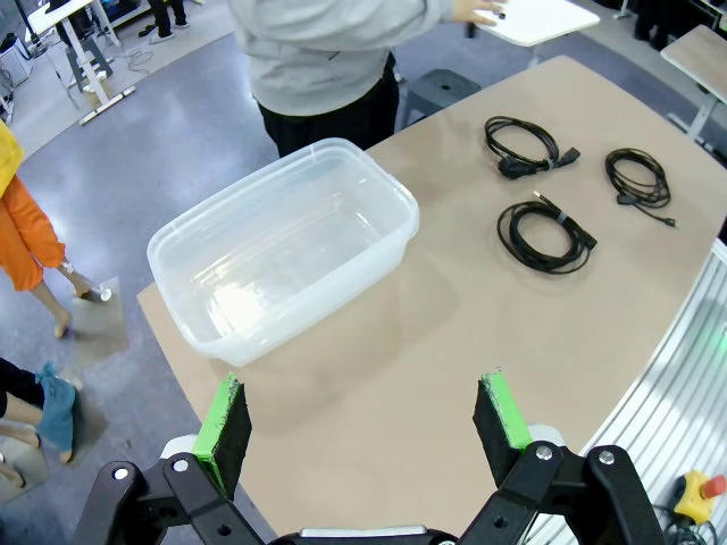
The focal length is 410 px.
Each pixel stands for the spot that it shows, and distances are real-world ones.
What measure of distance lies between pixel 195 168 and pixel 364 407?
1932 mm

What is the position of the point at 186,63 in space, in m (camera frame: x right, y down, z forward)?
(-1.362, -1.688, 2.694)

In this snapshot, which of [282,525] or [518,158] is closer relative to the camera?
[282,525]

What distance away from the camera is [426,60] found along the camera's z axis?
95.31 inches

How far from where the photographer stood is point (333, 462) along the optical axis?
0.47 meters

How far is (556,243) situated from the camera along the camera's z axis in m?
0.62

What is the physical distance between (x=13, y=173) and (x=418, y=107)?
1.61 meters

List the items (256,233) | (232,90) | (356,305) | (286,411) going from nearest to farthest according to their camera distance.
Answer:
(286,411) → (356,305) → (256,233) → (232,90)

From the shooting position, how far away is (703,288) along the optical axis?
718 mm

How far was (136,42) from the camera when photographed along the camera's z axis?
3.09 meters

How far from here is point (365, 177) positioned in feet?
1.89

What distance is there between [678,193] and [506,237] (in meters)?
0.46

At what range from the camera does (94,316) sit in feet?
5.27

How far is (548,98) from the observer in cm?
82.6

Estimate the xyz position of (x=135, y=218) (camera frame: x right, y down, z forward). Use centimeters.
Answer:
(-116.5, -31.7, 188.8)

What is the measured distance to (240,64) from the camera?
258.0 centimetres

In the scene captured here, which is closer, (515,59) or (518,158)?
(518,158)

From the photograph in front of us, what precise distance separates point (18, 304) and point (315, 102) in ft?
6.57

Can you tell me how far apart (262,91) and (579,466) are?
881 millimetres

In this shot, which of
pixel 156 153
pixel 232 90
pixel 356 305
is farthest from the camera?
pixel 232 90

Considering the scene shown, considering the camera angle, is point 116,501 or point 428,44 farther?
point 428,44

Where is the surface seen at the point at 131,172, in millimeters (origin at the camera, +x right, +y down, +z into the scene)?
(-1338, -626, 2075)

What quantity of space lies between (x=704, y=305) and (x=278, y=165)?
92.9 centimetres
